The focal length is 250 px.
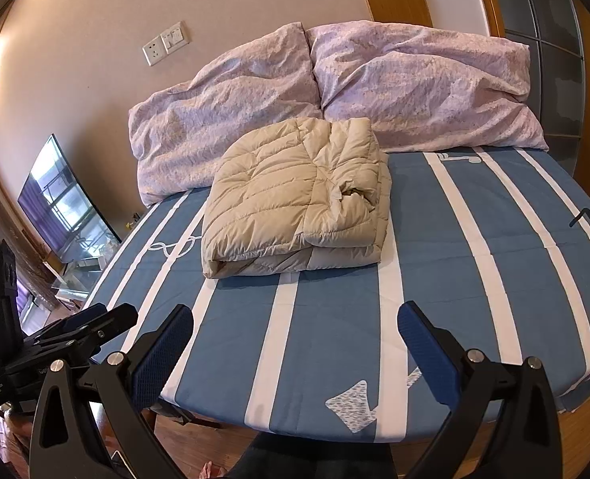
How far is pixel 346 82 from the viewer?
0.448 metres

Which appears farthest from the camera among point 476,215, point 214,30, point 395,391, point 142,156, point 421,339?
point 142,156

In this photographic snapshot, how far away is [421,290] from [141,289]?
1.578 ft

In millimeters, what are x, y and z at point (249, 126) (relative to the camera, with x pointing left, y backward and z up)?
(114, -559, 279)

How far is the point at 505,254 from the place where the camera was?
23.8 centimetres

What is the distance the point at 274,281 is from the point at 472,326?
258mm

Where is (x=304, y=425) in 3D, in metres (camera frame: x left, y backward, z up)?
(-0.009, -0.187, -0.180)

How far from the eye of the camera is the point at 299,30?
444 millimetres

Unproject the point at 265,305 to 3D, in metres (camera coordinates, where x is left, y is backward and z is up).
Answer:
(0.038, -0.311, -0.086)

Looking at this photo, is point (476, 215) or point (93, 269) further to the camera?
point (93, 269)

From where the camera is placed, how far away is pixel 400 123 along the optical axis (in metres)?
0.460

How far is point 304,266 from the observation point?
1.048 ft

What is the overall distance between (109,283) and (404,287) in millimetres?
621

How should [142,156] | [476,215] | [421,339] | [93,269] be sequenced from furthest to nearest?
[93,269]
[142,156]
[476,215]
[421,339]

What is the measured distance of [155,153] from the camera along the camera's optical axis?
0.640 metres

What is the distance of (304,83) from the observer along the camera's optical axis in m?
0.503

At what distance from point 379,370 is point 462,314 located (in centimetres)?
10.9

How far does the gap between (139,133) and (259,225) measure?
2.212 ft

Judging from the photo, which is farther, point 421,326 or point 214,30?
point 214,30

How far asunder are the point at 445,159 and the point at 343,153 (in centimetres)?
25.5

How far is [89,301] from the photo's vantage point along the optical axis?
1.458ft

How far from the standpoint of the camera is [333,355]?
0.776ft

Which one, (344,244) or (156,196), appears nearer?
(344,244)
